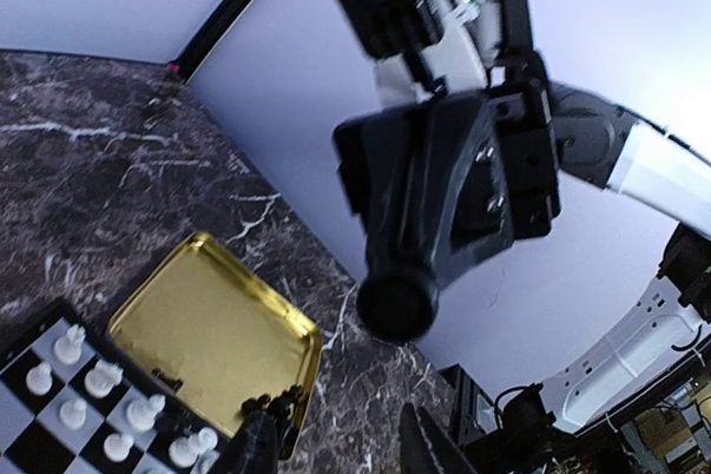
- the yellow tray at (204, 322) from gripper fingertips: 26.8 cm
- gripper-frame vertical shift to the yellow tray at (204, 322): 13.5 cm down
